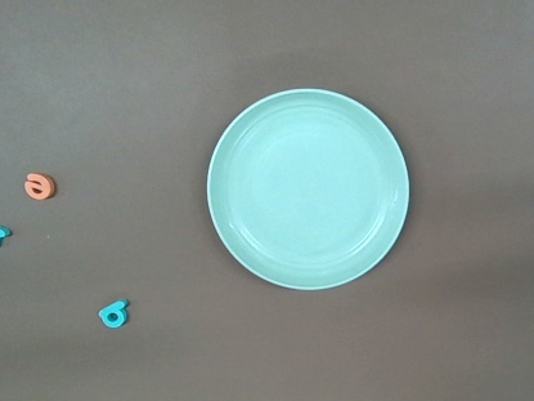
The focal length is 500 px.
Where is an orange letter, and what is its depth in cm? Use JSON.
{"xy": [41, 186], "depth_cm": 49.8}
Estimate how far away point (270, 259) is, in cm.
52.2
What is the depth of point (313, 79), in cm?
48.5
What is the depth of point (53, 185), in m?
0.504
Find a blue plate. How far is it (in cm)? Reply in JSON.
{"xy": [309, 177], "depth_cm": 50.7}
